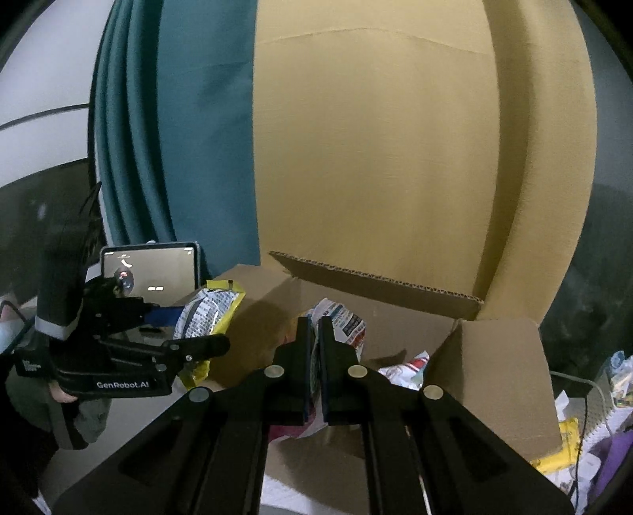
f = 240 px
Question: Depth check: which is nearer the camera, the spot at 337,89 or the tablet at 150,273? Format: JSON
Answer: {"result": "spot at 337,89"}

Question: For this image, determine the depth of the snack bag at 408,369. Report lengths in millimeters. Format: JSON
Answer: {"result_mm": 246}

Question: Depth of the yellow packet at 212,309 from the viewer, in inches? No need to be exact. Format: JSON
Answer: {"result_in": 8}

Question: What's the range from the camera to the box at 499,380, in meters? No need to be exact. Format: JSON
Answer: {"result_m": 0.17}

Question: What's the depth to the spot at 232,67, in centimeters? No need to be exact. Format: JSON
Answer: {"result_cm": 29}

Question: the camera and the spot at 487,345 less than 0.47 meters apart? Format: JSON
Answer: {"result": true}

